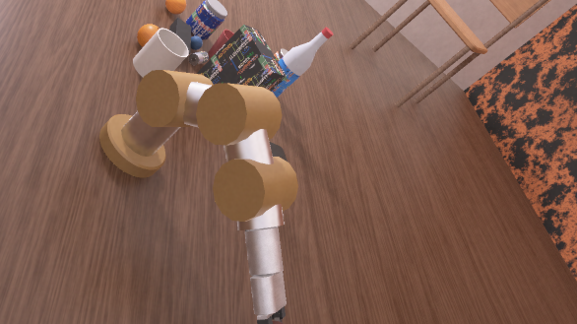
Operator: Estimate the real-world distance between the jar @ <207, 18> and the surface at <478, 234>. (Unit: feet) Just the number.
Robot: 5.0
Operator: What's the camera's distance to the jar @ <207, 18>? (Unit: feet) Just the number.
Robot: 5.4
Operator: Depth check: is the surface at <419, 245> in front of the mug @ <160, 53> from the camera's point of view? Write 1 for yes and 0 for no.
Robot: 0
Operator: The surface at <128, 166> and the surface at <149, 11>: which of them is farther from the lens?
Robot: surface at <149, 11>
